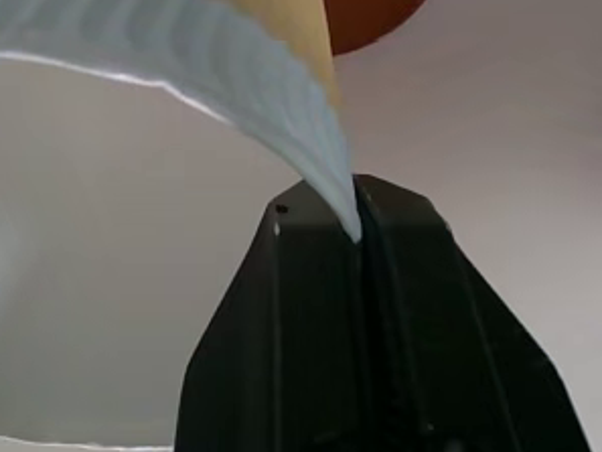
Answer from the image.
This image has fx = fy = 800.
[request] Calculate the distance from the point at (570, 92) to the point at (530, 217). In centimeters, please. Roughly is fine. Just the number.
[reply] 5
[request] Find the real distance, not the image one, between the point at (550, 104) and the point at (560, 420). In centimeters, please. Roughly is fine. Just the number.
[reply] 24
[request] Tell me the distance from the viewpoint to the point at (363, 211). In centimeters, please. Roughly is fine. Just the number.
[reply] 8
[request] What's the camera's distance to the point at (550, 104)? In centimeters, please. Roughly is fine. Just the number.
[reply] 29
